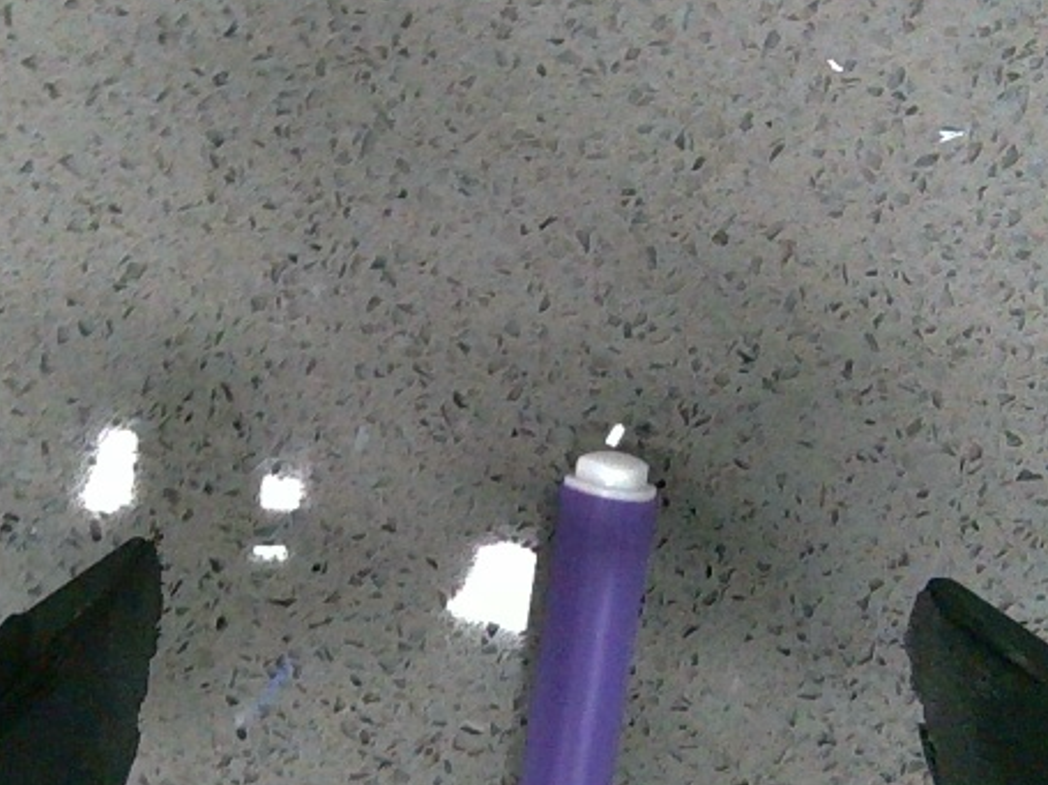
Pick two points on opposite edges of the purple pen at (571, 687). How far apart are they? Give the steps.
Actual size ≈ 1.4 cm
Edge pixels: (535, 683), (624, 695)
Apparent size = sqrt((624 - 535)^2 + (695 - 683)^2) = 90 px
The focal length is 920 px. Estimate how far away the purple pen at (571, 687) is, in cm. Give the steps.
Depth = focal length * actual size / apparent size = 920 * 1.4 / 90 = 14.3 cm
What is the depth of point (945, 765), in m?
0.091
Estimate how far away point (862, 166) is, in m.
0.158
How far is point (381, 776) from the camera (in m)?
0.155
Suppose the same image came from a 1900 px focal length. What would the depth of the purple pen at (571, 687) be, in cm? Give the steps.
Depth = focal length * actual size / apparent size = 1900 * 1.4 / 90 = 29.6 cm
